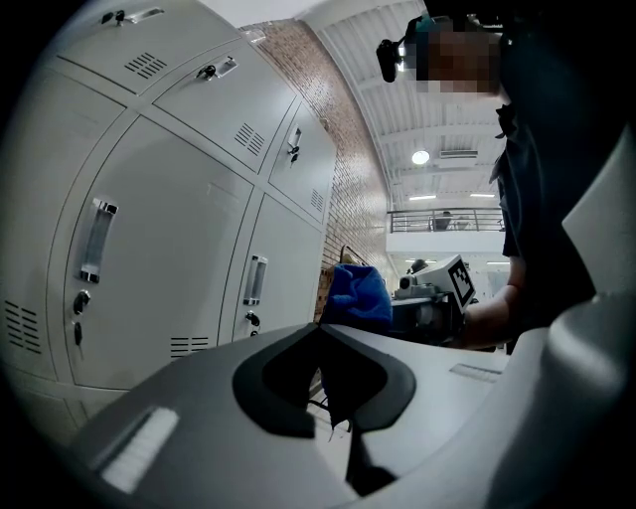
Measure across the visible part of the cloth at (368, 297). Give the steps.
Actual size: about 5.5 cm
Edges: (329, 291), (391, 301)
Size in the image = sqrt((391 - 329)^2 + (301 - 291)^2) = 63 px
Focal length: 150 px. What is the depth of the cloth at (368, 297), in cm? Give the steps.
Depth = focal length * actual size / size in the image = 150 * 5.5 / 63 = 13.1 cm
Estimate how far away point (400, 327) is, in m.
0.140
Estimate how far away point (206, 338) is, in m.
0.210
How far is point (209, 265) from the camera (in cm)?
22.6
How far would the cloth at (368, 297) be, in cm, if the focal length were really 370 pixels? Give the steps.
Depth = focal length * actual size / size in the image = 370 * 5.5 / 63 = 32.3 cm
